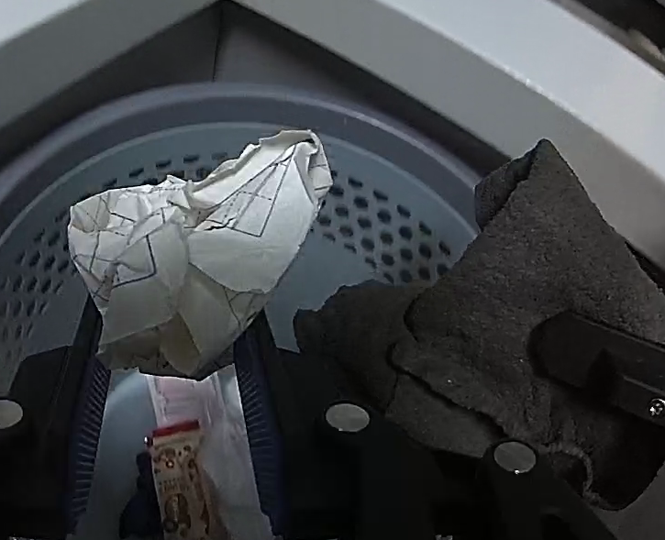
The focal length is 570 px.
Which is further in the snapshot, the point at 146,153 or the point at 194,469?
the point at 194,469

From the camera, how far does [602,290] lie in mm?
133

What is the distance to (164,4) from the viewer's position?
0.213 meters

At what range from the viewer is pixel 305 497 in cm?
7.5

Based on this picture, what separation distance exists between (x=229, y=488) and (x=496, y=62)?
0.321 metres

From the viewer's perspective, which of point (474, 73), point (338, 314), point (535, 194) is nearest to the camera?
point (535, 194)

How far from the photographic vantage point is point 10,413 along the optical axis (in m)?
0.073

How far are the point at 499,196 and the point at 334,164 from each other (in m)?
0.154

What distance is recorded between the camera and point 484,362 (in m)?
0.153

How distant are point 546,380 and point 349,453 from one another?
88mm

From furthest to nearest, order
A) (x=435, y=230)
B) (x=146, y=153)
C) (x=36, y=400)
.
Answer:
(x=435, y=230)
(x=146, y=153)
(x=36, y=400)

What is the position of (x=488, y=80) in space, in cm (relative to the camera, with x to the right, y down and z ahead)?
(6.8, -7.4, 21.8)

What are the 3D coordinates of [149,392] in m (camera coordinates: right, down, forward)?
(-0.135, 0.098, 0.410)

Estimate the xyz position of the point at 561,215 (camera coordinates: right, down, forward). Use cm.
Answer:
(5.9, -1.1, 13.5)

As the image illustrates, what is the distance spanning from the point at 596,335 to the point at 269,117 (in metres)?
0.189

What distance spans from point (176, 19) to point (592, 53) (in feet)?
0.667

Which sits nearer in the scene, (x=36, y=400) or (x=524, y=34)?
(x=36, y=400)

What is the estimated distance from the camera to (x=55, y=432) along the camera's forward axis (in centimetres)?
7.6

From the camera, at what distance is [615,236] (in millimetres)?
134

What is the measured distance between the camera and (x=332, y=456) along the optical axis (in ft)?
0.273

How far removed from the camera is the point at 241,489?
15.17 inches

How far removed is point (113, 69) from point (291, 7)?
0.088m

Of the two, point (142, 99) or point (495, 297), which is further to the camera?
point (142, 99)
